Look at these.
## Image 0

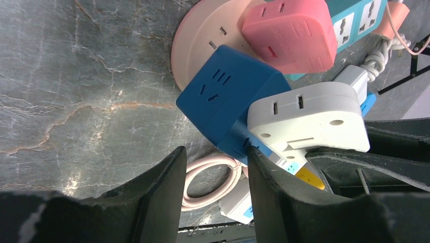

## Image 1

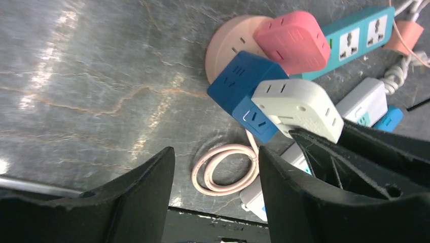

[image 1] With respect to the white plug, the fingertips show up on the left side of the frame.
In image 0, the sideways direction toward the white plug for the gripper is right.
